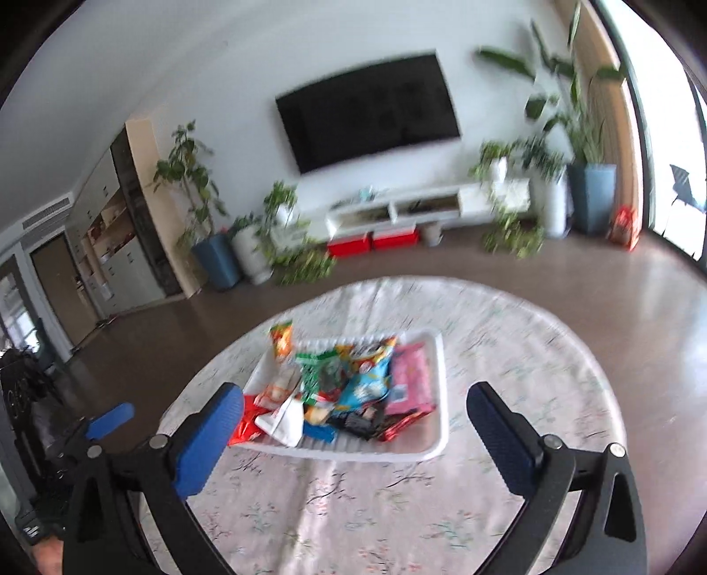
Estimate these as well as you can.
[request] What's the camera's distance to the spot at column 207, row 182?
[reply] Approximately 199.6 cm
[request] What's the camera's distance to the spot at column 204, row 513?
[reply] Approximately 21.7 cm
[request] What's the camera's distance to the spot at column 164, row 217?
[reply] Approximately 232.0 cm
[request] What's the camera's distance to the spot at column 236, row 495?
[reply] Approximately 24.1 cm
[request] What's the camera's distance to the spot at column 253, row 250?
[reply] Approximately 216.0 cm
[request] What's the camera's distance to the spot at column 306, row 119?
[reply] Approximately 175.6 cm
